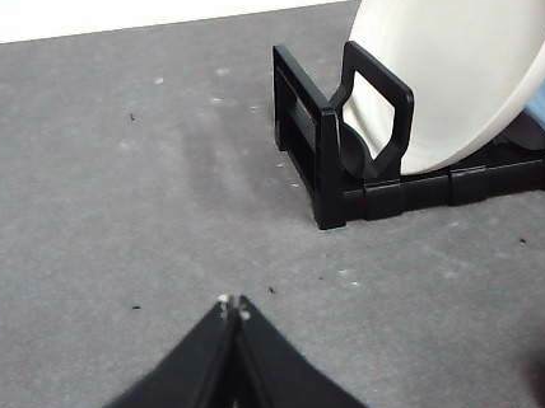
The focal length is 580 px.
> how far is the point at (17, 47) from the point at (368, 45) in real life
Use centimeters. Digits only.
46.5
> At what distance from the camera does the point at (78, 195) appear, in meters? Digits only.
0.401
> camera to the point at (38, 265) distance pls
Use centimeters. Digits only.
33.6
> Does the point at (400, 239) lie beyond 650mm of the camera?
nope
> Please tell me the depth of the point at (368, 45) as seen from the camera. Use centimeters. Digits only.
45.3
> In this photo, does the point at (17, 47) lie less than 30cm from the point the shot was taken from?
nope
